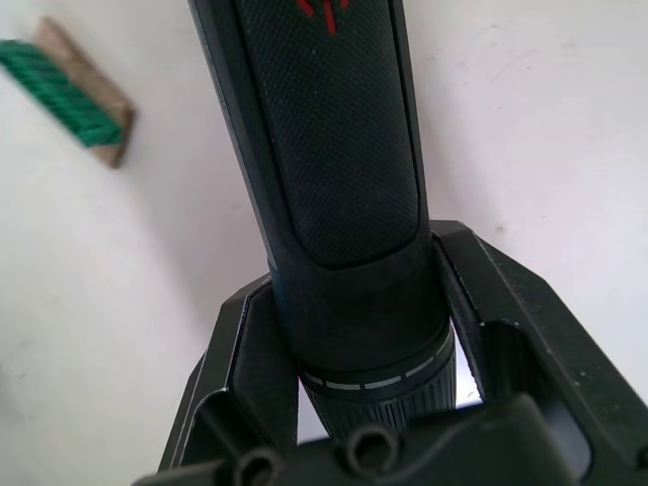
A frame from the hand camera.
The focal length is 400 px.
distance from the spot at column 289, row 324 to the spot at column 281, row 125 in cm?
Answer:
3.9cm
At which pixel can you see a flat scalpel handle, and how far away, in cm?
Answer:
This image doesn't seem to have a flat scalpel handle in it.
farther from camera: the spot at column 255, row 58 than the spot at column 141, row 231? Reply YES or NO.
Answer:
NO
